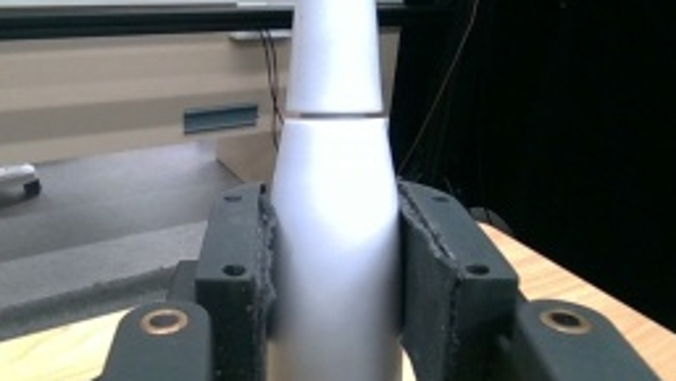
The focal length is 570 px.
Pixel column 477, row 161 is at a depth of 143.5 centimeters.
The camera is separated from pixel column 503, row 287 by 7.5 centimeters.
The camera sees pixel column 437, row 350 at a depth of 8.0 centimeters.
The Euclidean distance from pixel column 53, row 356 to pixel column 587, row 258 measures 113.7 centimeters.
In this photo, of pixel column 595, row 358 and pixel column 53, row 356, the one closer to the camera is pixel column 595, row 358.
From the viewpoint of this photo, pixel column 587, row 258 is 125.3 centimeters away.
Pixel column 437, row 350 lies at a distance from pixel column 595, row 358 of about 2.1 centimeters.
